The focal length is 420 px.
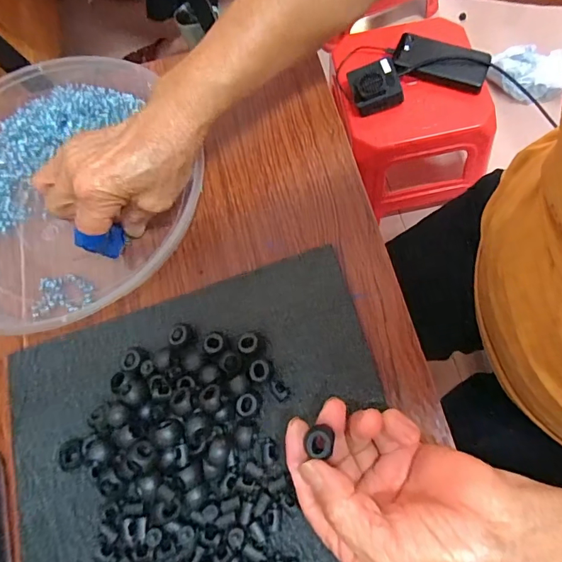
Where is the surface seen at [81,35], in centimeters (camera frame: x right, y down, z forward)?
(-57.4, -73.2, 129.4)

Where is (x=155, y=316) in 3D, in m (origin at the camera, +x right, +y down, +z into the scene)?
(-0.089, 0.022, 0.351)

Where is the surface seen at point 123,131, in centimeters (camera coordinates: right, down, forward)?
(-10.4, -10.4, 30.3)

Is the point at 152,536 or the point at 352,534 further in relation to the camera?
the point at 152,536

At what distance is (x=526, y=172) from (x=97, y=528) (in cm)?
41.5

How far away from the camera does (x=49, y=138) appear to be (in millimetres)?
410

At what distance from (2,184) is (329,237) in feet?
0.936

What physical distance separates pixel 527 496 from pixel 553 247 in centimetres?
16.6

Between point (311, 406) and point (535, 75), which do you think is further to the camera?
point (535, 75)

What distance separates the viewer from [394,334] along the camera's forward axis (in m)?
0.320

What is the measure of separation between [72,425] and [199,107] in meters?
0.234

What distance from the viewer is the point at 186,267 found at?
1.200 ft

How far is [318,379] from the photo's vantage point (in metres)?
0.313

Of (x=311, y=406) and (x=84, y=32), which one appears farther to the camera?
(x=84, y=32)

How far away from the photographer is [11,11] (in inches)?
46.72

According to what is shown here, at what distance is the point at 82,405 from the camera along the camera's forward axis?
13.57 inches

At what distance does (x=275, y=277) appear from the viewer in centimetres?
33.6

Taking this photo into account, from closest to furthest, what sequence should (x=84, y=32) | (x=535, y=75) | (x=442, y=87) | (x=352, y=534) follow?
(x=352, y=534) < (x=442, y=87) < (x=535, y=75) < (x=84, y=32)

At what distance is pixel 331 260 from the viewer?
330mm

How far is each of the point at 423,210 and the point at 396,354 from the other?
61.5 cm

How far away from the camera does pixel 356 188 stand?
0.354m

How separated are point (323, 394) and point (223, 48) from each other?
0.249 metres

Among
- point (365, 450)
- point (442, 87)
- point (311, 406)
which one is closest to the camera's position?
point (365, 450)
